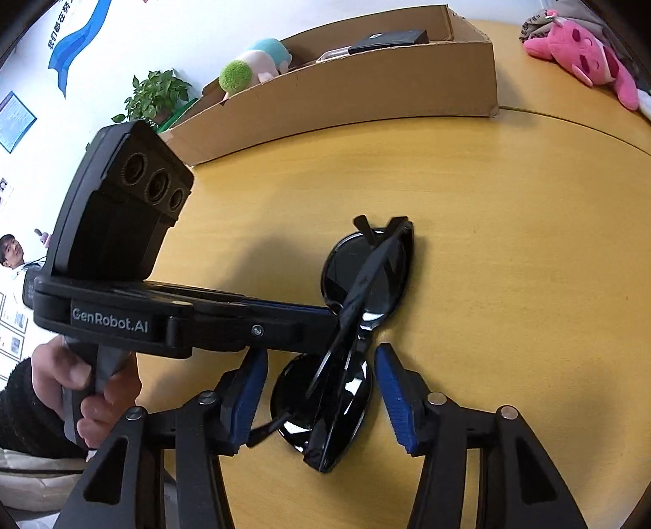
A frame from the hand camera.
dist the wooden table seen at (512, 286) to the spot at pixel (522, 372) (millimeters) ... 45
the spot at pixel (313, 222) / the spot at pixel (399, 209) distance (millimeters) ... 62
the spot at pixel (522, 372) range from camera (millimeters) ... 87
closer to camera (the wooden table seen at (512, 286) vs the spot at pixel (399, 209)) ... wooden table seen at (512, 286)
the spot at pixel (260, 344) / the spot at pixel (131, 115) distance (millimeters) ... 1498
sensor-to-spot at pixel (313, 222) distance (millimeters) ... 185
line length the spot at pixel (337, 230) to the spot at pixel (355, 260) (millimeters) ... 38
